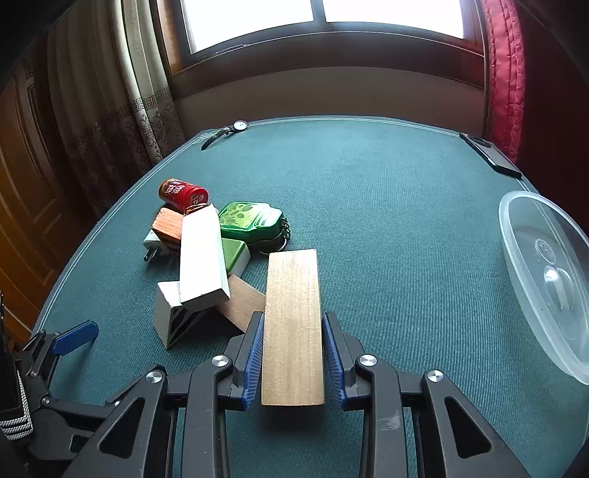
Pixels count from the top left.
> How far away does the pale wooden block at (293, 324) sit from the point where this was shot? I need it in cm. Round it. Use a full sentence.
The camera is separated from the pale wooden block at (293, 324) by 11 centimeters.
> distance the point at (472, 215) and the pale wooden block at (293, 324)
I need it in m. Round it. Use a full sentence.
From the point at (472, 215) to the pale wooden block at (293, 324) it is 0.21 meters.
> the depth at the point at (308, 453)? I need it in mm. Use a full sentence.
The point at (308, 453) sits 89 millimeters from the camera.
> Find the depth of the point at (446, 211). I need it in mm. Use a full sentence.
The camera sees the point at (446, 211) at a depth of 189 millimeters.
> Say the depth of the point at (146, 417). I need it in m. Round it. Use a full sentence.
From the lens, the point at (146, 417) is about 0.04 meters away.
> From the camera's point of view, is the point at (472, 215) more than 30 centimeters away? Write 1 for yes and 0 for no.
0
